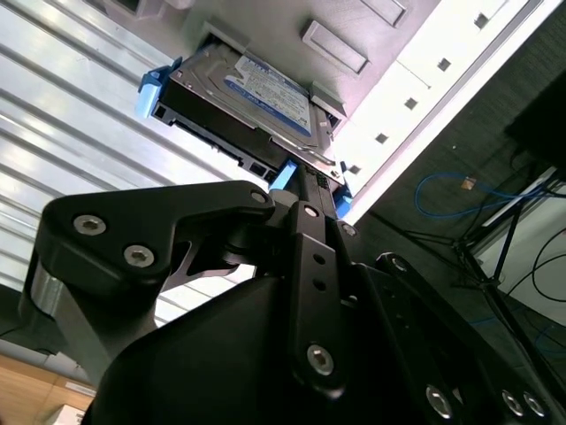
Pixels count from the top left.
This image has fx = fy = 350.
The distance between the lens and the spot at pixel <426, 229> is 138 cm.
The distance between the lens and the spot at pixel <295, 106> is 23 cm.
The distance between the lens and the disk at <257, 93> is 21 cm.
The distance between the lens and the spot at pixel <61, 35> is 29 cm.
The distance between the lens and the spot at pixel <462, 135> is 116 cm.
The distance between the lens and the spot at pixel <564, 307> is 141 cm.
